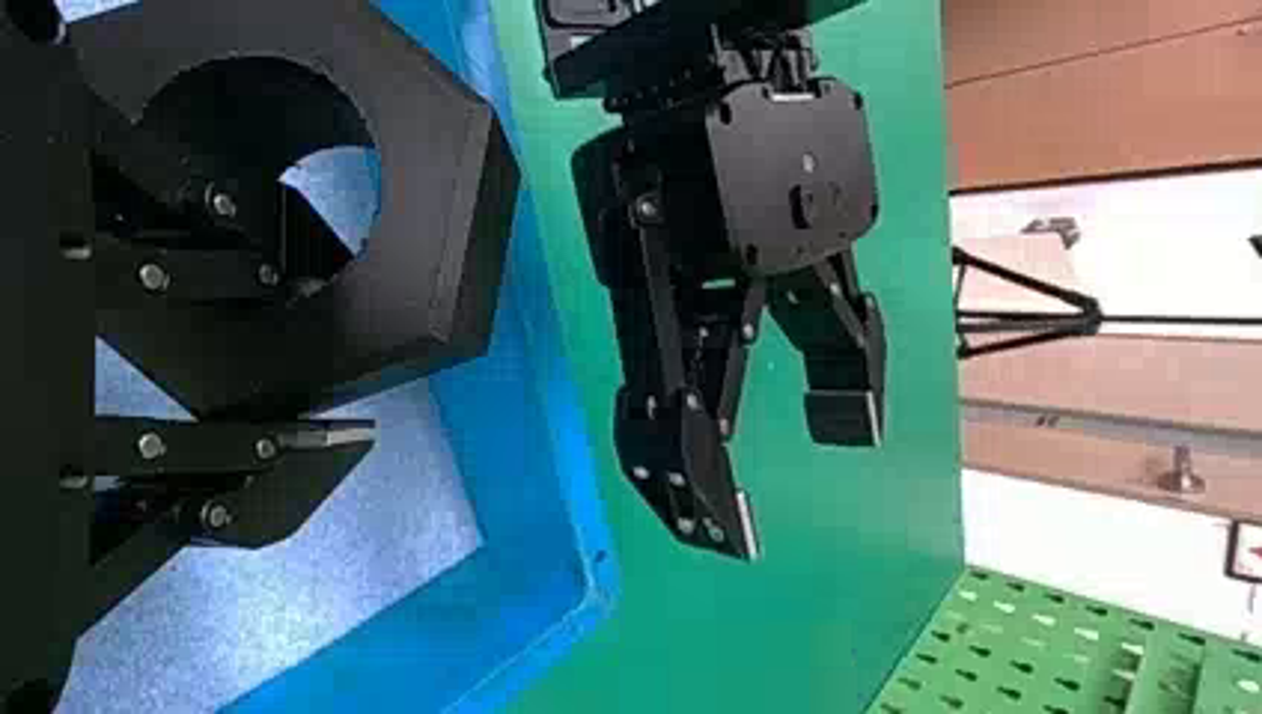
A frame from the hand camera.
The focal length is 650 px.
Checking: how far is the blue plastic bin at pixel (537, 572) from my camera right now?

33.2 cm

